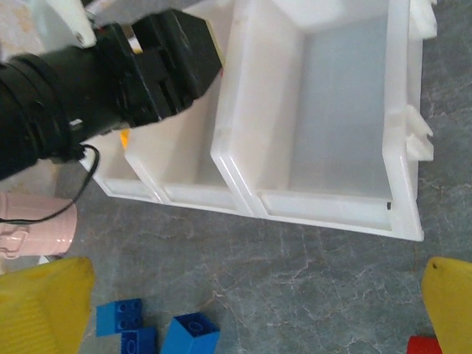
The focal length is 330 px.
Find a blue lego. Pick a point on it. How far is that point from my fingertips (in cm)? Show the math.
Where the fingertips would meet: at (259, 273), depth ≈ 9.3 cm
Blue lego: at (192, 335), depth ≈ 27.3 cm
Forward = object depth − fingertip depth = 27.3 − 9.3 = 18.0 cm
Right of the fingertips ≈ -5.6 cm
Down from the fingertips ≈ 12.0 cm
Straight-line distance = √(forward² + right² + down²) = √(18.0² + (-5.6)² + 12.0²) = 22.3 cm
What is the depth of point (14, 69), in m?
0.163
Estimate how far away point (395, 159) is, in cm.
15.9
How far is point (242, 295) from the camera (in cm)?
28.5
